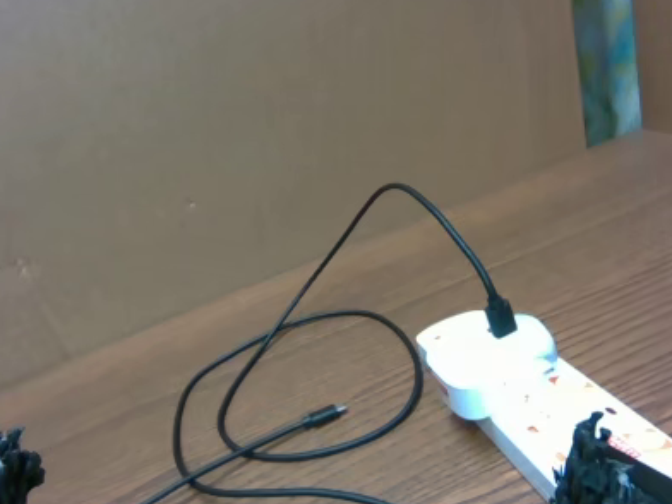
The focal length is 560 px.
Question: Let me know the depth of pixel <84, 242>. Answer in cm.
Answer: 57.9 centimetres

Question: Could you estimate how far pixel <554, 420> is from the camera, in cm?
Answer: 30.5 centimetres

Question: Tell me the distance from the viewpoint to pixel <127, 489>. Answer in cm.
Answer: 38.7 centimetres

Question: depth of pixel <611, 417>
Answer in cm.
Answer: 29.7 centimetres

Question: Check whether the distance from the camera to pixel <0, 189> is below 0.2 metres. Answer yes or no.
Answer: No

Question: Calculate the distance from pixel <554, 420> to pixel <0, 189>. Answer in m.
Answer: 0.538 metres

